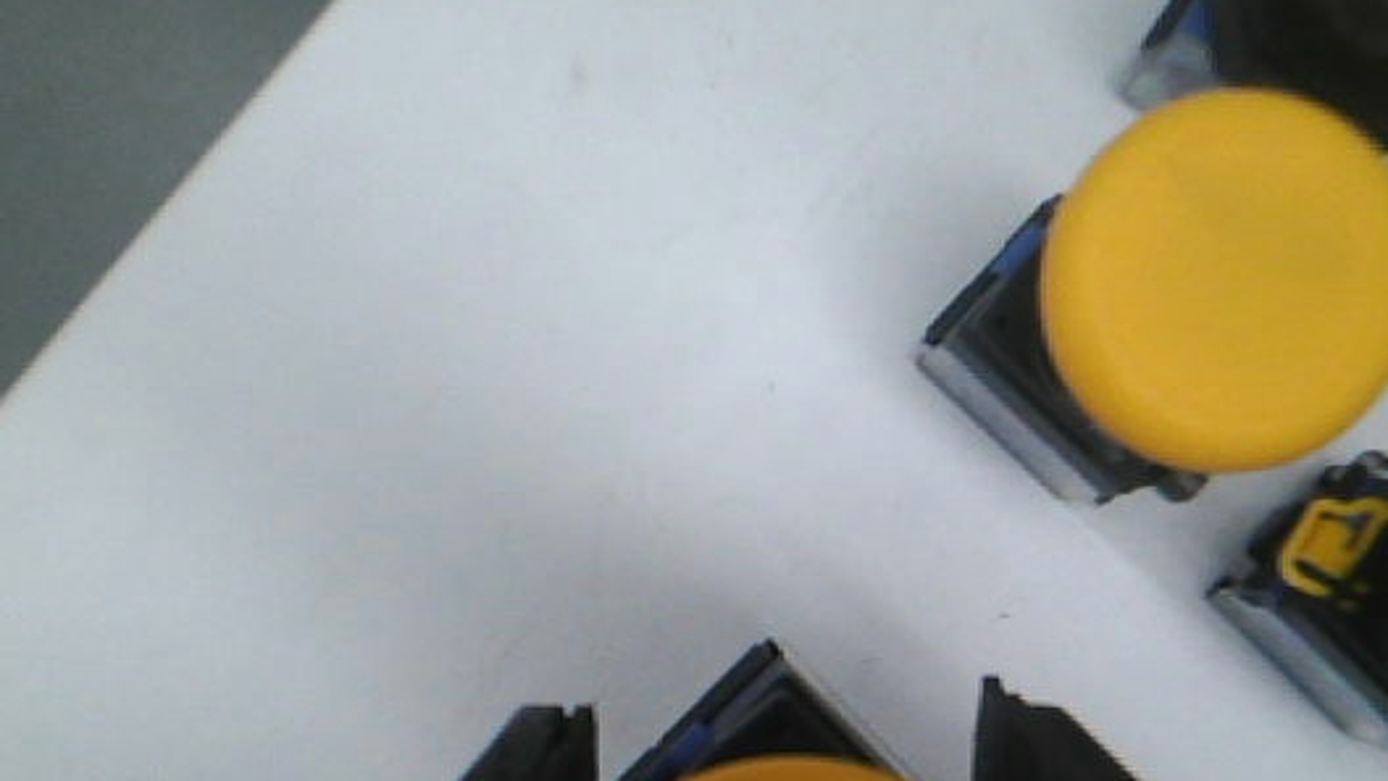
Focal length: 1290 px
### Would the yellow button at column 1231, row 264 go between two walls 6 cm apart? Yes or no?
yes

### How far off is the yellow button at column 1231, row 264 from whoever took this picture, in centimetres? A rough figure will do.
13 cm

